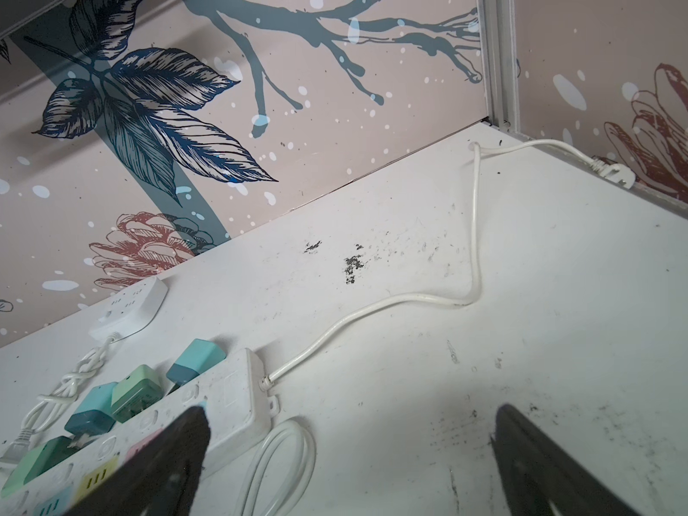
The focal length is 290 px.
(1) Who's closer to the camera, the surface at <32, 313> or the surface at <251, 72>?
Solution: The surface at <251, 72>
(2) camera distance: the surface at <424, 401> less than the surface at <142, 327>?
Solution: Yes
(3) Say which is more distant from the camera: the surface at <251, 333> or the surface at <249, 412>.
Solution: The surface at <251, 333>
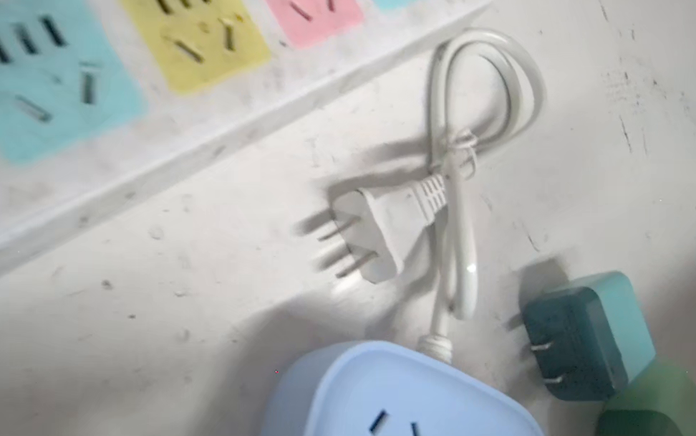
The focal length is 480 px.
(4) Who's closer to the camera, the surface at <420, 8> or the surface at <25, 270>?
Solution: The surface at <25, 270>
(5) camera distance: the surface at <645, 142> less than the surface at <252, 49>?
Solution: No
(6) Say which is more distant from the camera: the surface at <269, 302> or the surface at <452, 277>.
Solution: The surface at <452, 277>
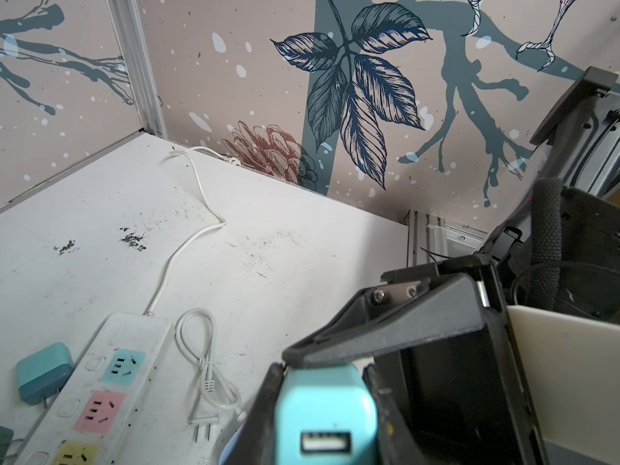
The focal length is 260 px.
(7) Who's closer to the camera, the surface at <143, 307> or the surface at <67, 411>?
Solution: The surface at <67, 411>
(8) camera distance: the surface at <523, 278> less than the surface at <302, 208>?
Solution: Yes
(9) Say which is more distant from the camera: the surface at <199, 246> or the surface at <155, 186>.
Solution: The surface at <155, 186>
